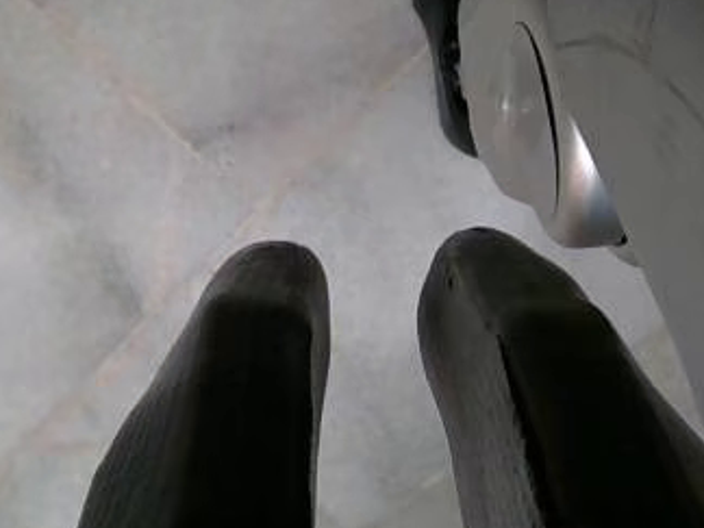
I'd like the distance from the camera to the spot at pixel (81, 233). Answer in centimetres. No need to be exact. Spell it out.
sixty-six centimetres
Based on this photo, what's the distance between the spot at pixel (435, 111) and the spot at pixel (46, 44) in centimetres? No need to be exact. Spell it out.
twenty-eight centimetres
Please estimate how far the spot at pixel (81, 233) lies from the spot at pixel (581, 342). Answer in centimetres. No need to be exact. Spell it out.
sixty-three centimetres
